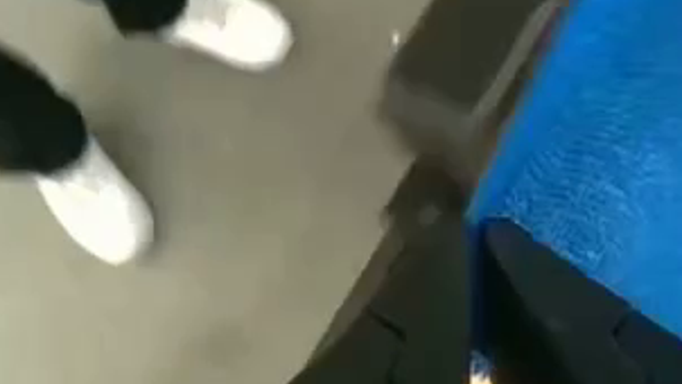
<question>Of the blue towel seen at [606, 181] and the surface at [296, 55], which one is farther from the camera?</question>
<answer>The surface at [296, 55] is further.</answer>
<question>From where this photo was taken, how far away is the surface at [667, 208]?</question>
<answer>Looks like 0.160 meters.</answer>
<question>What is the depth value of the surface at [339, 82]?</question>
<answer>I'd say 1.164 meters.</answer>
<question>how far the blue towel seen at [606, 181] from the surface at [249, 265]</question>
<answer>That's roughly 0.998 meters.</answer>
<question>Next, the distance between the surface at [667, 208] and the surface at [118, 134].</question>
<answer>It comes to 1.154 meters.</answer>
